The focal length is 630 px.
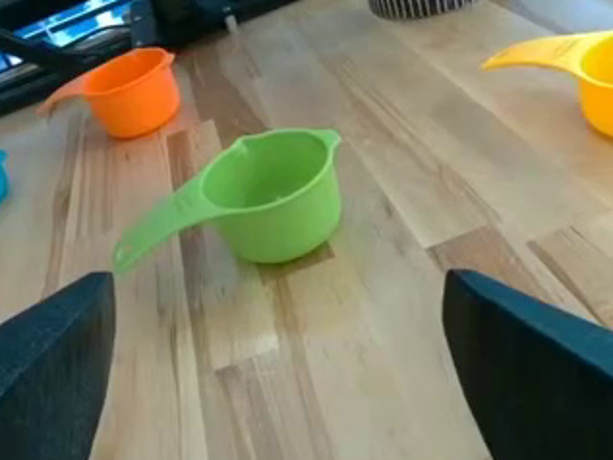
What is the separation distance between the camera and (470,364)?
0.333ft

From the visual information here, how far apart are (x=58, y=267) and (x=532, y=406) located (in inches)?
15.35

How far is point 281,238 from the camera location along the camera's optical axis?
0.345m

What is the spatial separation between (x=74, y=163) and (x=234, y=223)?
27.4 cm

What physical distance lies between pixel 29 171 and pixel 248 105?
217 millimetres

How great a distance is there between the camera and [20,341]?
7.4cm

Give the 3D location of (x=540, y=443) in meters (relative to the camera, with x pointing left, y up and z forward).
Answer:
(-0.029, -0.027, 0.085)

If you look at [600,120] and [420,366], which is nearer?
[420,366]

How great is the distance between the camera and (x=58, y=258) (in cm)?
43.1

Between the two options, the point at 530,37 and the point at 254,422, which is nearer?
the point at 254,422

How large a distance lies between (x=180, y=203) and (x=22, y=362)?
0.291 metres

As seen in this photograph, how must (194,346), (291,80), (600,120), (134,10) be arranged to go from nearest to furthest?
1. (194,346)
2. (600,120)
3. (291,80)
4. (134,10)

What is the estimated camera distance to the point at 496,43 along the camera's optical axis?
0.502 meters

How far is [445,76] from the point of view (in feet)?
1.585

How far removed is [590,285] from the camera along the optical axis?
299mm

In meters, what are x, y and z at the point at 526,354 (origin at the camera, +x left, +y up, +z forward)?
(-0.028, -0.016, 0.087)

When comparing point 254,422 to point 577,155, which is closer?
point 254,422

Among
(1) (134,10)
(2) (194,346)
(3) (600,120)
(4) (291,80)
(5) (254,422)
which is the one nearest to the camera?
(5) (254,422)

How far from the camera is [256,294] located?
0.350 meters

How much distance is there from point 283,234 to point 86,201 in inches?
8.57

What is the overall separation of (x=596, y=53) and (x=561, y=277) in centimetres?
15.3

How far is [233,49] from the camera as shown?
0.655 meters

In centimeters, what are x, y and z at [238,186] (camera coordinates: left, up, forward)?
(4.3, 2.7, 38.5)
